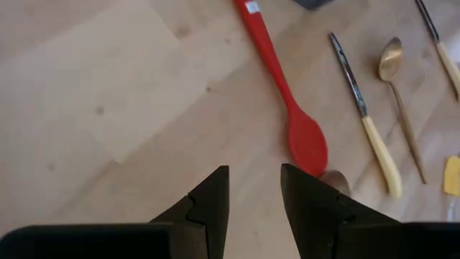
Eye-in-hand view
the pink-red spatula at <305, 137> from gripper fingertips: 133 mm
